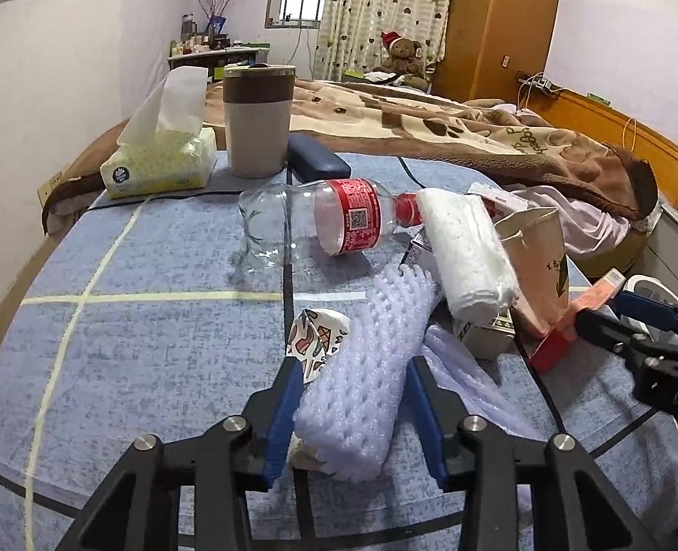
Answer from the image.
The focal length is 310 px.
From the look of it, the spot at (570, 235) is 59.3 cm from the camera.
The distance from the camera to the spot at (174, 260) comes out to 22.6 cm.
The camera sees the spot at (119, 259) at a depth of 22.0 cm.
